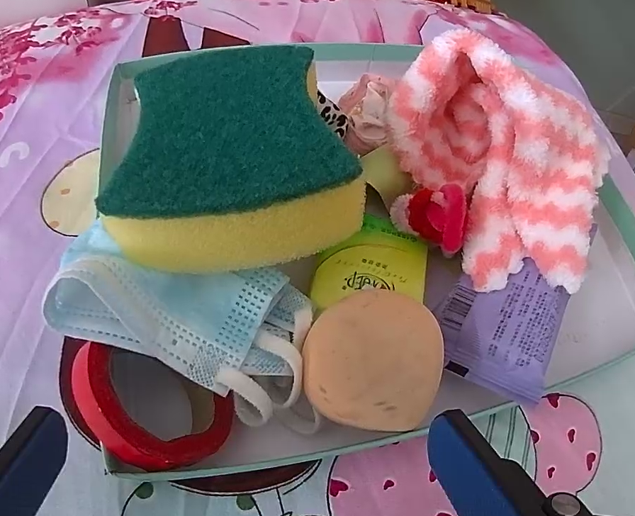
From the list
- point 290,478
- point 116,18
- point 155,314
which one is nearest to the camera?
point 155,314

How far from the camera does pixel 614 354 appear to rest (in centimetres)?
20.0

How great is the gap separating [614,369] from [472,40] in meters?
0.183

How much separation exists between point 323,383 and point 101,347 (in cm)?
7.2

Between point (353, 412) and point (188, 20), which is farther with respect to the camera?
point (188, 20)

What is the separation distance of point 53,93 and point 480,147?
0.883 feet

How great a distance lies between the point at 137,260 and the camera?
0.400 ft

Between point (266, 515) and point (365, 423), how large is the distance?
0.054 meters

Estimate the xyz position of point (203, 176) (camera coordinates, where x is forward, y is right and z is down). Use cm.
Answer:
(11.7, -3.1, -2.3)

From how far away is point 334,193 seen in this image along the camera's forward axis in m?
0.120

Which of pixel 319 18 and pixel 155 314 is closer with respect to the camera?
pixel 155 314

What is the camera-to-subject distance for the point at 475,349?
0.538 ft

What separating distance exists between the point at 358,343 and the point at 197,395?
67 millimetres

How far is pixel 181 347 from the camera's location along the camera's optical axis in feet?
0.430

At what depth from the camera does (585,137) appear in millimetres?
165

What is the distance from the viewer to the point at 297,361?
14.0cm

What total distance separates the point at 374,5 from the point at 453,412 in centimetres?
38.6

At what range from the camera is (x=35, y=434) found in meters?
0.078

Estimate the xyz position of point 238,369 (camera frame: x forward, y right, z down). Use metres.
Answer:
(0.136, -0.025, 0.036)

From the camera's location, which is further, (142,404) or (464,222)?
(464,222)

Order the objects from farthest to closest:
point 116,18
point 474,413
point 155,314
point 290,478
point 116,18, point 474,413, point 290,478, point 155,314

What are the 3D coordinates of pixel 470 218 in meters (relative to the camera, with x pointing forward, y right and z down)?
(0.176, 0.065, -0.017)

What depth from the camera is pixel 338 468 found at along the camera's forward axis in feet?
0.506
